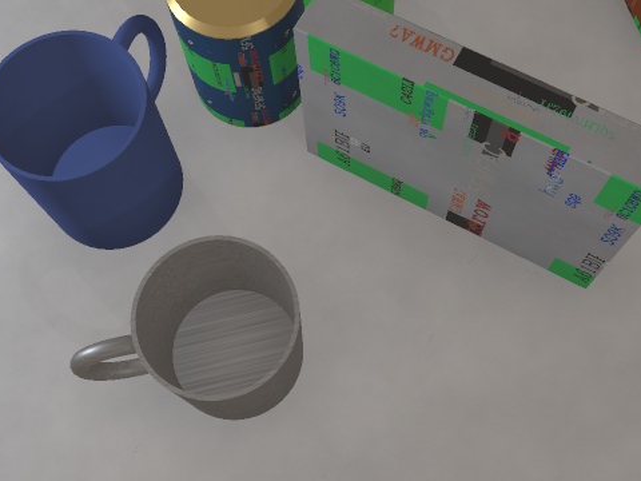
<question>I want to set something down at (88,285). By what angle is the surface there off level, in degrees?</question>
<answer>0 deg</answer>
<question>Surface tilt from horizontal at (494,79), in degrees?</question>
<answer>0 deg</answer>
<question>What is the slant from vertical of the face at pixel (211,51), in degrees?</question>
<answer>0 deg</answer>
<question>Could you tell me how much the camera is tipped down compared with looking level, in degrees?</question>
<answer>70 deg</answer>
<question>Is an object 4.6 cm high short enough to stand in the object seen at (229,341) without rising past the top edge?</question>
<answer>yes</answer>
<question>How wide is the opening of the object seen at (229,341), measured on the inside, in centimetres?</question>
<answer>7.8 cm</answer>
